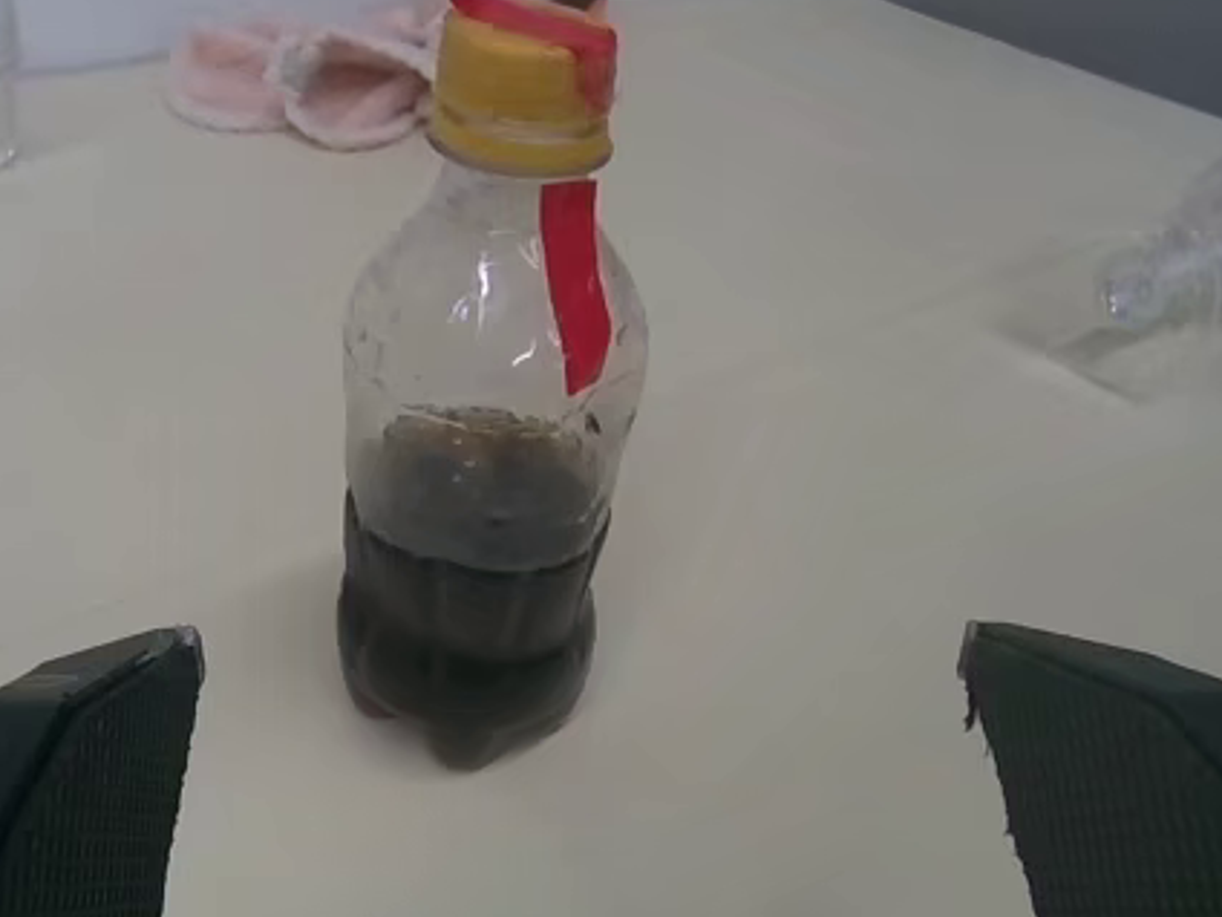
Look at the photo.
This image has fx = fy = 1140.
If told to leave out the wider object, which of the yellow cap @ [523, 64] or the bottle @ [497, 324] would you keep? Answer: The yellow cap.
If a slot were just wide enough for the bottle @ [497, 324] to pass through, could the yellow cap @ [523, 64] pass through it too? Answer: Yes.
